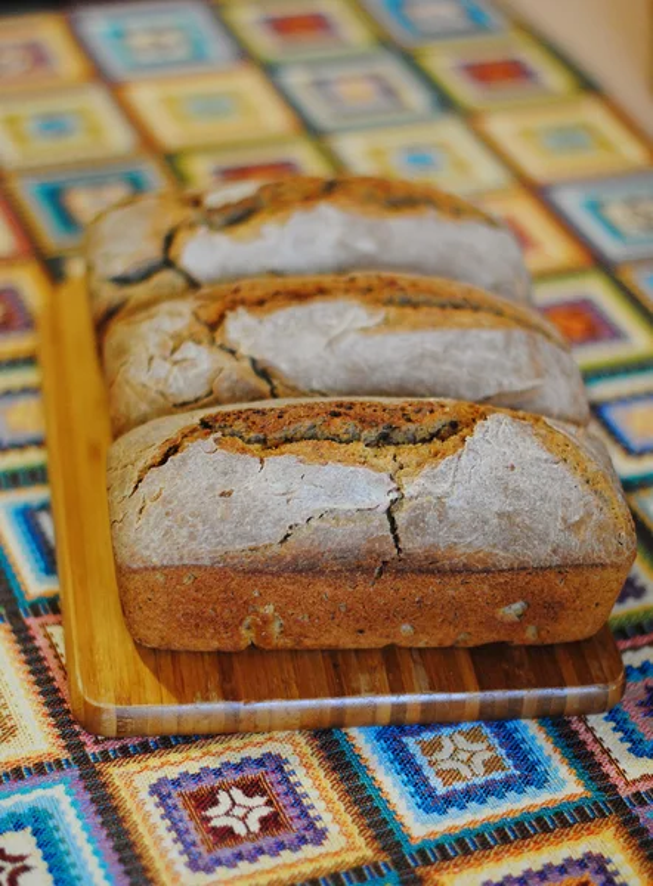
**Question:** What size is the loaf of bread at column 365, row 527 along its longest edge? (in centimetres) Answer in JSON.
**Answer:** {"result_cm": 22.5}

